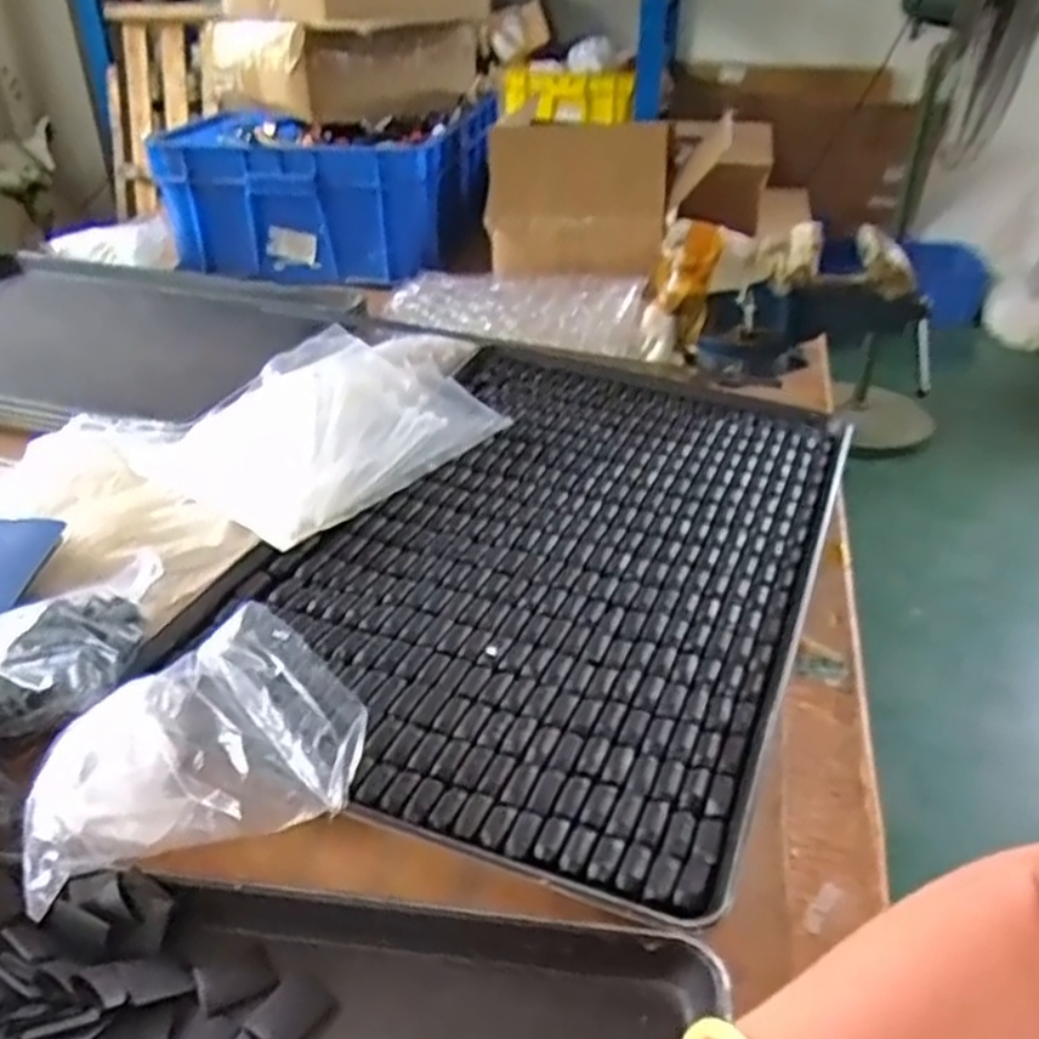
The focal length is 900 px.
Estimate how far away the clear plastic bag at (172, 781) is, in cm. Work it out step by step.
Opposite edges: (23, 835), (367, 711)
Real size ≈ 19.6 cm
Size in the image = √((367 − 23)² + (835 − 711)²) = 366 px
Depth = focal length × real size ÷ size in the image = 900 × 19.6 ÷ 366 = 48.2 cm
